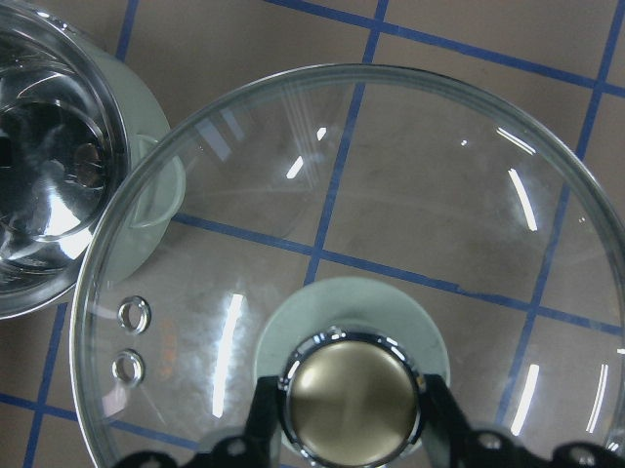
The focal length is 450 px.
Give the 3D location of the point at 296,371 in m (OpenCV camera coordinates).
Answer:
(-0.007, 0.043, 0.136)

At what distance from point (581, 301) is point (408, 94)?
0.338 metres

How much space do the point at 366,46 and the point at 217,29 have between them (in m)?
0.151

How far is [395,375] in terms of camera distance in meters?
0.135

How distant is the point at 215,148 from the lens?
21.2cm

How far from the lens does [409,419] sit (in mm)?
134

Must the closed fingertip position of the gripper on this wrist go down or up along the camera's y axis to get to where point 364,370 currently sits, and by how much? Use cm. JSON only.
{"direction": "up", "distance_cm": 1.8}

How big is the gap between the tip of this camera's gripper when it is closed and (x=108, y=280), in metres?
0.118

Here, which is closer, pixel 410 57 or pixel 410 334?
pixel 410 334

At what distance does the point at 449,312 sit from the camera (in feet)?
1.512

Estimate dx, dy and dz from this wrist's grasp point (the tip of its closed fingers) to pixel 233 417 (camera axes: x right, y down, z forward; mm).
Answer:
(-57, 42, 86)

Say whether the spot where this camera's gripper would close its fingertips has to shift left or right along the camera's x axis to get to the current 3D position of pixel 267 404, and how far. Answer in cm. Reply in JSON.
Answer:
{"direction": "left", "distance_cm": 2.6}

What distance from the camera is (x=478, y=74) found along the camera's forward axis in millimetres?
456

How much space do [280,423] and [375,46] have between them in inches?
16.01

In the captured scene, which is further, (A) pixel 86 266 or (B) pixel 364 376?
(A) pixel 86 266

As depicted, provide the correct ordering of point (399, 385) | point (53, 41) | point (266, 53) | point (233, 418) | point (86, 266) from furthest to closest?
point (266, 53) → point (53, 41) → point (233, 418) → point (86, 266) → point (399, 385)

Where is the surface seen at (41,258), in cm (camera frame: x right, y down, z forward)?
(-26.2, 2.6, 42.5)

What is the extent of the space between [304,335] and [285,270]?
0.266 m

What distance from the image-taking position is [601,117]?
45.8 centimetres

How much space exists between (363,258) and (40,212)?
0.318 meters

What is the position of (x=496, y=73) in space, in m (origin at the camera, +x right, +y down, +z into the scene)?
(0.180, -0.160, 0.456)

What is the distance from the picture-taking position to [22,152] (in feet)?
1.383

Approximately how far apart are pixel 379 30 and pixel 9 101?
359mm

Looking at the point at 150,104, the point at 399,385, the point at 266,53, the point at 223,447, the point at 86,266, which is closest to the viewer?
the point at 223,447

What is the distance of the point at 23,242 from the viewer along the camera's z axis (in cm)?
42.5

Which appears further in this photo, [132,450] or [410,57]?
[410,57]

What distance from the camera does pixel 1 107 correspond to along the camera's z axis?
415mm
